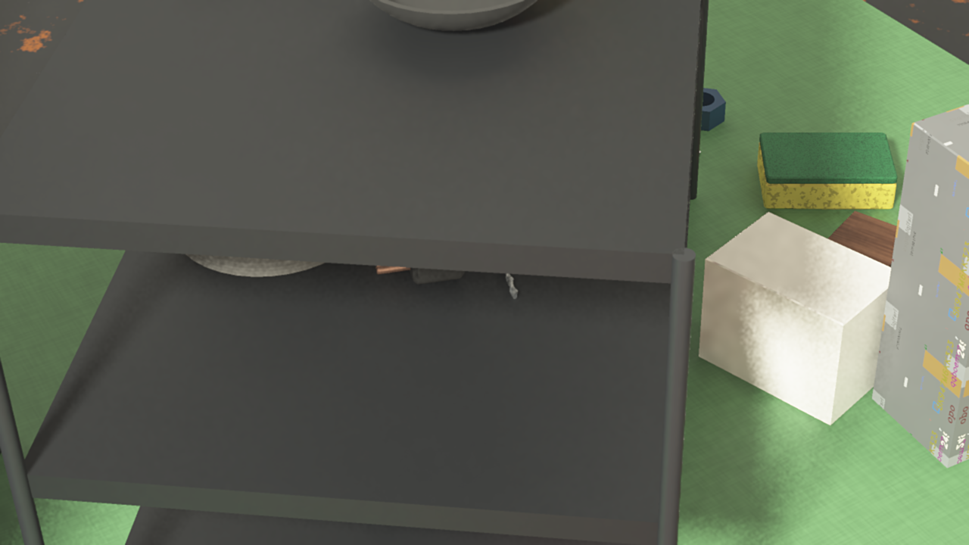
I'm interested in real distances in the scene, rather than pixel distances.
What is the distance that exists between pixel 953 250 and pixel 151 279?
16.66 inches

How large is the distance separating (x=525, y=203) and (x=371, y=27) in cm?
16.0

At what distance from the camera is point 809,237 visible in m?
1.077

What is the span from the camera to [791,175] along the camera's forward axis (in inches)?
47.93

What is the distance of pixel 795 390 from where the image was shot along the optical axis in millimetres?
1062

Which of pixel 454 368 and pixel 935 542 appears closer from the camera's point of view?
pixel 454 368

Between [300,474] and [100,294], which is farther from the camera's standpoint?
[100,294]

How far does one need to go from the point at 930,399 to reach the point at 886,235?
148 millimetres

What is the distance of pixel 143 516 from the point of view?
987mm

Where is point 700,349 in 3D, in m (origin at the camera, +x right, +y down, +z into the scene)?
(0.133, 0.047, 1.104)

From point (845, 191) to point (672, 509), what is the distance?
51.2cm

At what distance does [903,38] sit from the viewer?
4.645 ft

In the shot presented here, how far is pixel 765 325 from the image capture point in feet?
3.457

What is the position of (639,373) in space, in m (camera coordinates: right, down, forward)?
(0.074, 0.048, 0.853)

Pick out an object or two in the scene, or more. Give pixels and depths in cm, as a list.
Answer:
- box (795, 316): 103.3 cm

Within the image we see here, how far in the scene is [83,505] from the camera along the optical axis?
101.6cm

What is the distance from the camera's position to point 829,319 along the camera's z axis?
1016mm

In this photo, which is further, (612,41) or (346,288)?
(346,288)
